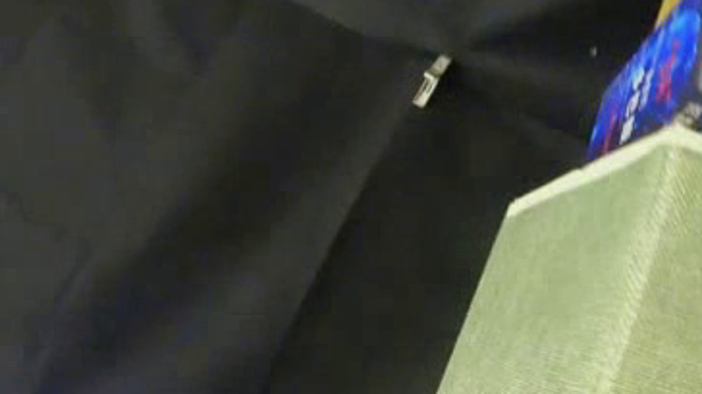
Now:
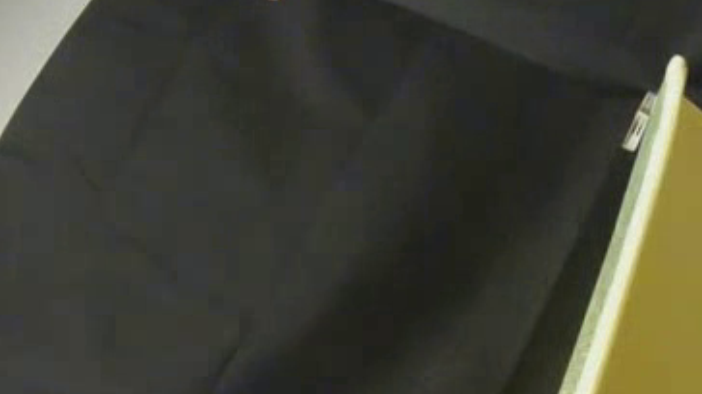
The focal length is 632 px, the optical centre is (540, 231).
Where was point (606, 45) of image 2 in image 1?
[408, 13]
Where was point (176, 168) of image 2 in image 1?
[31, 118]
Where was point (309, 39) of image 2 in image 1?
[153, 1]
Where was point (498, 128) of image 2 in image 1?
[305, 85]
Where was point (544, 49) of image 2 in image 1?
[352, 16]
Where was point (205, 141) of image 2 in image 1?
[57, 94]
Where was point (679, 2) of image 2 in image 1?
out of view
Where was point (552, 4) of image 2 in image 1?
out of view
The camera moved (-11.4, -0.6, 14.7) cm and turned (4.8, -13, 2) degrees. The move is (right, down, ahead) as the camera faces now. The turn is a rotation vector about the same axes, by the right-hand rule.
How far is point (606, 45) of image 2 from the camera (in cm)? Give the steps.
Match in image 1: (408, 13)
Lens distortion: too large to triangulate
Estimated depth: about 97.7 cm
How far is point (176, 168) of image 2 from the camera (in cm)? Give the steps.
Match in image 1: (31, 118)
Lens distortion: too large to triangulate
Estimated depth: about 94.2 cm
